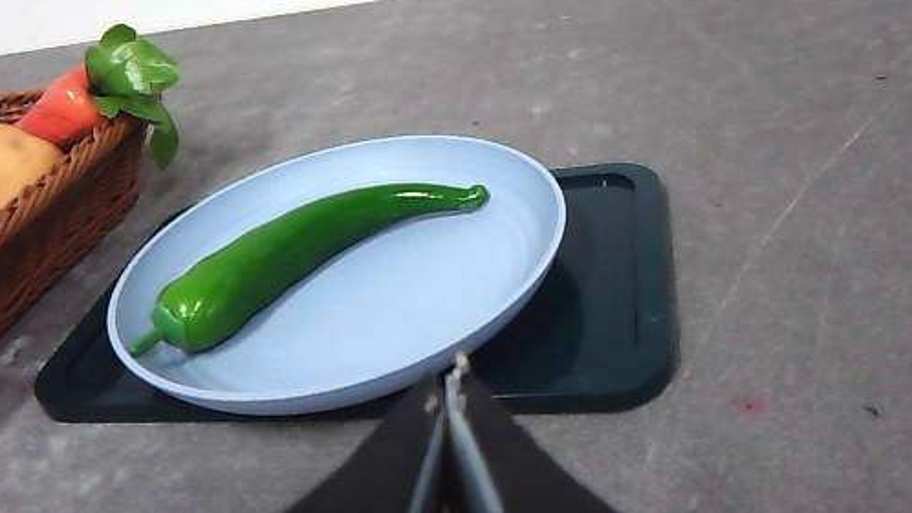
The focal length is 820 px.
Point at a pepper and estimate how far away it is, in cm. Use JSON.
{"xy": [202, 308], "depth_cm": 33.8}
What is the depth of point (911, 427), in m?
0.26
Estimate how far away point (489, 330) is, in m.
0.30
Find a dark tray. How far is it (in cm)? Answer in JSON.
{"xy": [588, 345], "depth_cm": 31.5}
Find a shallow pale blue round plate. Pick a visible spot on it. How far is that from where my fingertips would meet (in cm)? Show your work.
Where the fingertips would meet: pixel (453, 432), depth ≈ 12.3 cm
Shallow pale blue round plate: pixel (425, 290), depth ≈ 36.2 cm
Forward = object depth - fingertip depth = 36.2 - 12.3 = 23.9 cm
Right of the fingertips ≈ -1.0 cm
Down from the fingertips ≈ -0.5 cm
Distance = sqrt(forward^2 + right^2 + down^2) = sqrt(23.9^2 + (-1.0)^2 + (-0.5)^2) = 23.9 cm
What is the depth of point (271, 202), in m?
0.43
